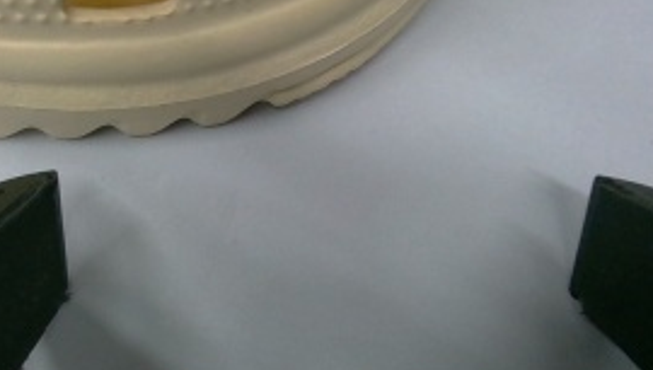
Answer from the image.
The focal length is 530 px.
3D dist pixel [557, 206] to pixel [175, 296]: 0.08 m.
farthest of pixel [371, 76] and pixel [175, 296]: Pixel [371, 76].
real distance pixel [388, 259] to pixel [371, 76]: 0.04 m.
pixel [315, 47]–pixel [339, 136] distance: 0.02 m.
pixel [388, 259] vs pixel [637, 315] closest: Pixel [637, 315].
